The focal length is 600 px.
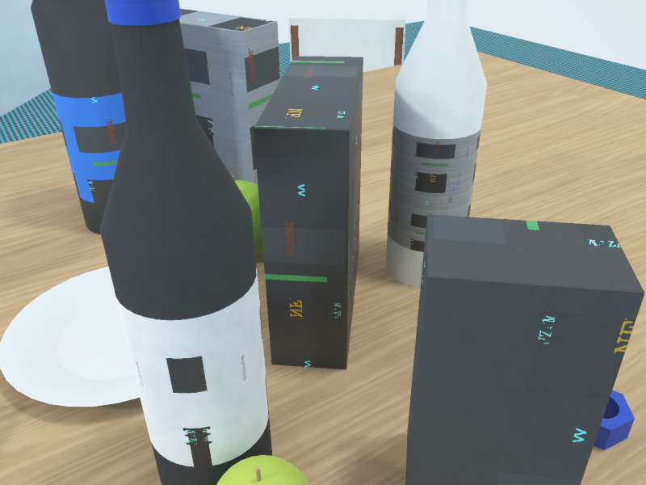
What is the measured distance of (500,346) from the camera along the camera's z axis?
29.2cm

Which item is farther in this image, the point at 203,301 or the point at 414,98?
the point at 414,98

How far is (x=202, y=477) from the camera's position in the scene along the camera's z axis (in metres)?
0.355

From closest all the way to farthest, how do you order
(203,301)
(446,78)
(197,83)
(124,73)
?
(124,73) < (203,301) < (446,78) < (197,83)

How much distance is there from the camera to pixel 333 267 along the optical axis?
42.3cm

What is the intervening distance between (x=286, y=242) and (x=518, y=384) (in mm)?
183

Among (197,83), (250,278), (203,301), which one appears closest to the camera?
(203,301)

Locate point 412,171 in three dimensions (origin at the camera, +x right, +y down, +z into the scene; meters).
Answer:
(0.077, -0.061, 0.511)

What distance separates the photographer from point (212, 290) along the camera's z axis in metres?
0.291

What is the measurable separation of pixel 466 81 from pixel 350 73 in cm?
9.1

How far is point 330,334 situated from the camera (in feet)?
1.494

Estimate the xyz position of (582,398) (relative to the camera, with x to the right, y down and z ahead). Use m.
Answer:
(0.132, 0.079, 0.302)

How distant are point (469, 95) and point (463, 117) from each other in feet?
0.058

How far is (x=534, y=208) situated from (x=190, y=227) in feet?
1.724

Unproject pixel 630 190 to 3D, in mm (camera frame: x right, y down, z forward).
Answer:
(379, -64, 734)

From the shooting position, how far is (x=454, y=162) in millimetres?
500

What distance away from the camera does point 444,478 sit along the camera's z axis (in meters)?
0.349

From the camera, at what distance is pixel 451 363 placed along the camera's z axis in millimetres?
303

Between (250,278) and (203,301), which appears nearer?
(203,301)

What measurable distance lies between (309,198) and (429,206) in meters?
0.161

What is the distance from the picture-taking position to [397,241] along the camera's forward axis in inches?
21.93

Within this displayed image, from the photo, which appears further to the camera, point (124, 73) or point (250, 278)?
point (250, 278)

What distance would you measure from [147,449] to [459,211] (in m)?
0.320
